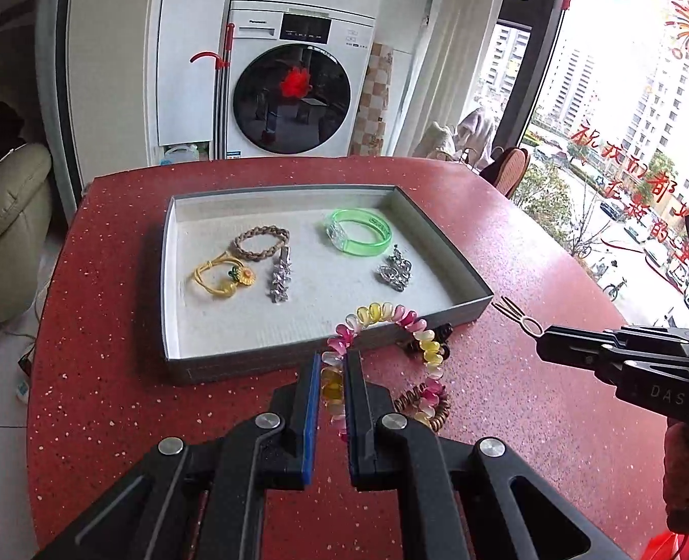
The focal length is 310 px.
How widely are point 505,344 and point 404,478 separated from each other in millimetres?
274

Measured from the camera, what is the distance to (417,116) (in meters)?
1.225

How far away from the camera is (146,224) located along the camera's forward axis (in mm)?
314

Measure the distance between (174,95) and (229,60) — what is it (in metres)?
0.313

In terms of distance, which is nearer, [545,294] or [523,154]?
[545,294]

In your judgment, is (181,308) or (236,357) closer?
(236,357)

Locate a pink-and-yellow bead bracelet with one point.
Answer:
[380, 318]

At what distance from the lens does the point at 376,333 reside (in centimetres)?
23.6

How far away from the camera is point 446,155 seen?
925 millimetres

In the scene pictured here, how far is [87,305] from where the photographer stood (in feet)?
0.721

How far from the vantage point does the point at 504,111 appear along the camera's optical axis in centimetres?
105.3

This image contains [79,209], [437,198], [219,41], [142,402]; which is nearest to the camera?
[142,402]

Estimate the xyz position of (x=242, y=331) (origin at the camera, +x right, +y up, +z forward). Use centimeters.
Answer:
(-8.1, -4.2, 23.9)

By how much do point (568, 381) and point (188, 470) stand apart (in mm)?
359

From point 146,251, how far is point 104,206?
0.139 metres

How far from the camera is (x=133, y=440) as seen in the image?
15.7cm

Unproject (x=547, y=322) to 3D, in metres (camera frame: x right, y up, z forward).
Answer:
(0.254, -0.052, 0.331)

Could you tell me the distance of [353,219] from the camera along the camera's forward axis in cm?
38.1
